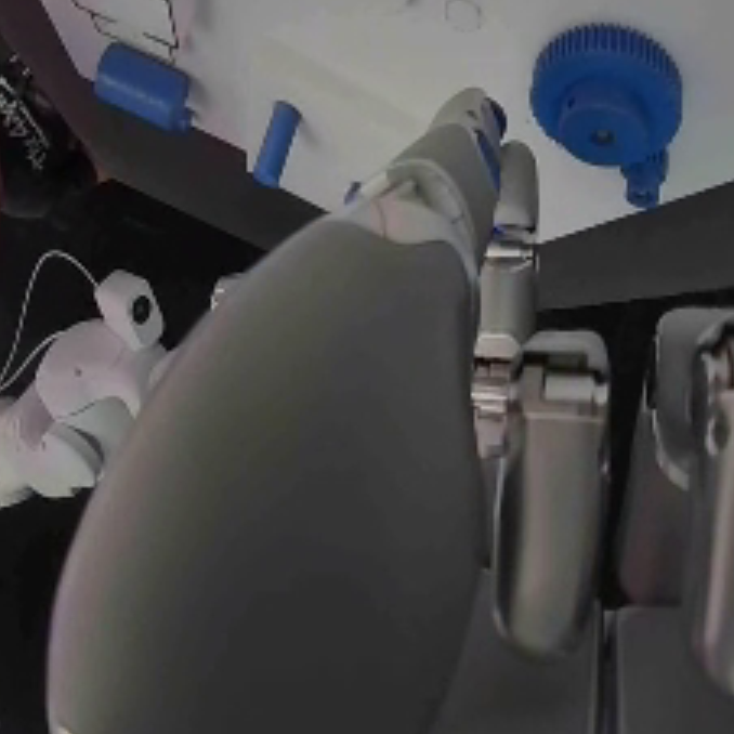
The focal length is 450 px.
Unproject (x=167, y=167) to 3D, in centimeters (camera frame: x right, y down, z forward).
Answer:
(-24.1, -18.7, 47.0)

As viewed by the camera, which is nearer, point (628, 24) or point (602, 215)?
point (628, 24)

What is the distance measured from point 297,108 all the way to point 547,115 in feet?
0.437

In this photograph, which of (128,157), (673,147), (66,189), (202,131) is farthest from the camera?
(66,189)

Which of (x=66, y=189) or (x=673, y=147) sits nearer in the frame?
(x=673, y=147)

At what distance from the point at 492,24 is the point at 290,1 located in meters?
0.088

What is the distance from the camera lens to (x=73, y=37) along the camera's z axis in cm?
23.6

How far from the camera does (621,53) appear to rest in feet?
0.374

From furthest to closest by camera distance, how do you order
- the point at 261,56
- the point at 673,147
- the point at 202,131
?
1. the point at 202,131
2. the point at 261,56
3. the point at 673,147

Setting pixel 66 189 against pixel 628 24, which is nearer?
pixel 628 24

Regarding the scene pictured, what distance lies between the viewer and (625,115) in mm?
126

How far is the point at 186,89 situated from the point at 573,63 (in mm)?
233

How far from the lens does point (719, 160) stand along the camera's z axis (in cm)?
14.7

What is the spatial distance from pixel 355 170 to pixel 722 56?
0.682 ft

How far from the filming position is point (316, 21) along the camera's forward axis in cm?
16.6

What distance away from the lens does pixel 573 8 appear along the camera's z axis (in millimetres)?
117

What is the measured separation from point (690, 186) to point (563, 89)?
3.63 inches

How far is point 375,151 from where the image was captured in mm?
237

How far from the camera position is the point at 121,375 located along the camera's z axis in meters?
0.307

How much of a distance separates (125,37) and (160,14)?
72mm

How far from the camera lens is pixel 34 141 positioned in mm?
742

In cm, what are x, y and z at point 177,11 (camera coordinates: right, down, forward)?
(-8.8, -12.8, 16.2)

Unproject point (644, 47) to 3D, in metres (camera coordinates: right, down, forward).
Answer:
(0.094, -0.083, 0.113)
